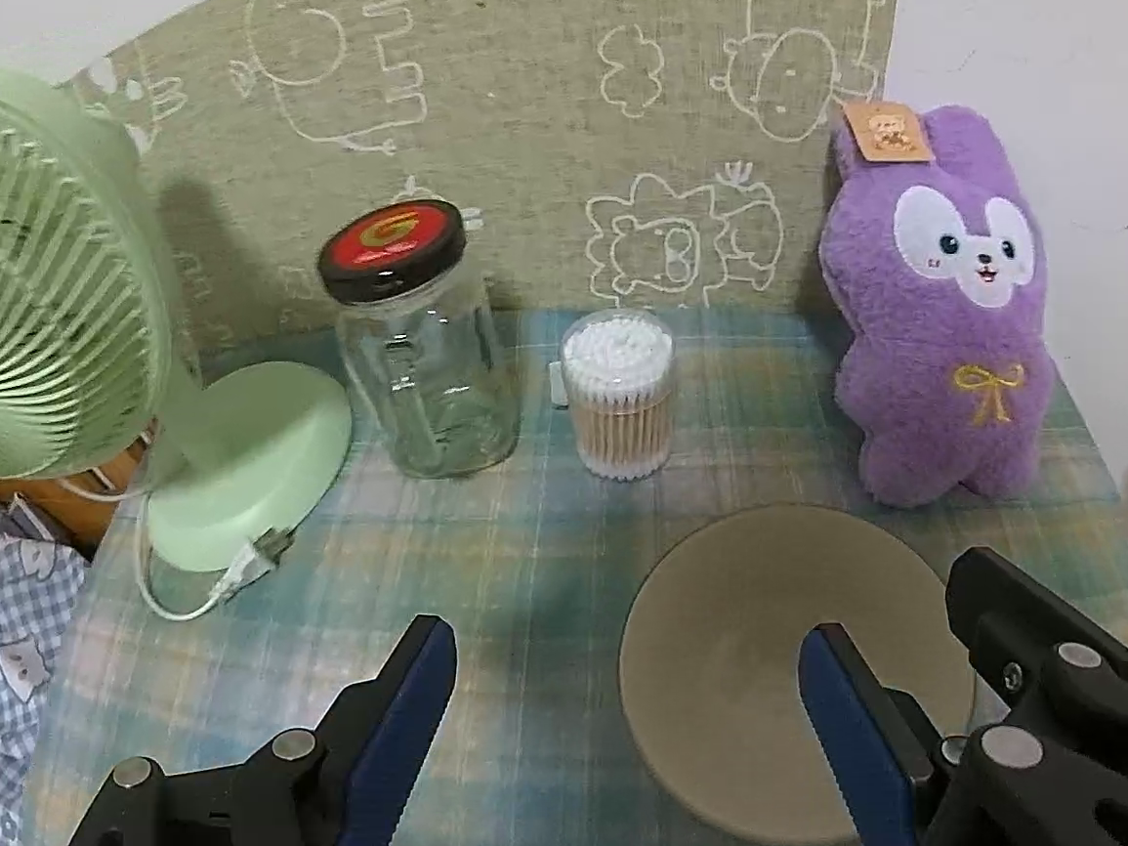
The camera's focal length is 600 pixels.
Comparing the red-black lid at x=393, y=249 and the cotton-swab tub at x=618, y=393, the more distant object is the cotton-swab tub.
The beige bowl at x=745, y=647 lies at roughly 22.4 cm from the camera.
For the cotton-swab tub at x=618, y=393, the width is 5.0 cm.
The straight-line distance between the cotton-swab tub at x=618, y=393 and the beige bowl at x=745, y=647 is 12.6 cm.
